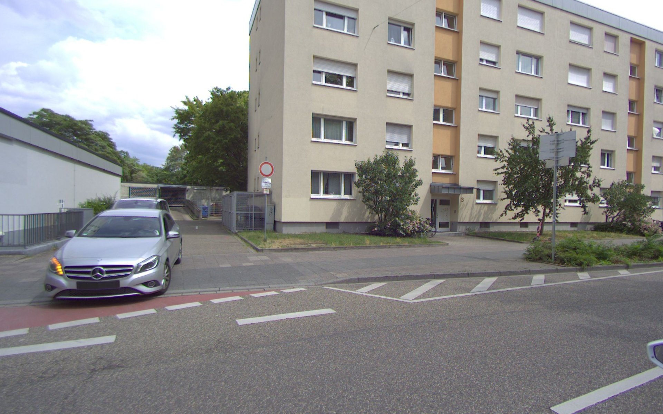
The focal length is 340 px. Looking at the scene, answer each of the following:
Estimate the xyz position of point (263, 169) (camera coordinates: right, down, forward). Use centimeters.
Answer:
(-284, -157, 1373)

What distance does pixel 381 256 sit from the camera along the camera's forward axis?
1018cm

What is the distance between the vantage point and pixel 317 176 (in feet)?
57.3

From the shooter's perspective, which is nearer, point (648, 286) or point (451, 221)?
point (648, 286)

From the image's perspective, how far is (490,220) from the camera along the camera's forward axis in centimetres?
2174

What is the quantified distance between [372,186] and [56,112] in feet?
212

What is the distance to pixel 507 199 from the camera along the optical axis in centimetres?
2213

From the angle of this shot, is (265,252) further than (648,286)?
Yes

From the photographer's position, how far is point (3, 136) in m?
12.0

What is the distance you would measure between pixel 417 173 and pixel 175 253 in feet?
46.1

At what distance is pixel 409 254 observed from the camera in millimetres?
10713

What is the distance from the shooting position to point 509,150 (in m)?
18.1

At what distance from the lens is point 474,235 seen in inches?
703

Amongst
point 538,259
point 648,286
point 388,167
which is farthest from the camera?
point 388,167

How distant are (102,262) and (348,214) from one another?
13129mm

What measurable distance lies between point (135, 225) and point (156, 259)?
6.84 feet

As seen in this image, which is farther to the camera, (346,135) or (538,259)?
(346,135)

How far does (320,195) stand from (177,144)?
208ft

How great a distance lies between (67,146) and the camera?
17.5m

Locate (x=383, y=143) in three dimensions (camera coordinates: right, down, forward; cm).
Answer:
(270, -348, 1860)

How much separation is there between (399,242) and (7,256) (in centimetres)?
1187

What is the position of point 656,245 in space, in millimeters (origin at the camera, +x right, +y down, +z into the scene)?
(11318, 1209, 11928)

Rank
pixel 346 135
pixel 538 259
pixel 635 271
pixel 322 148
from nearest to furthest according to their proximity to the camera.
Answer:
pixel 635 271, pixel 538 259, pixel 322 148, pixel 346 135
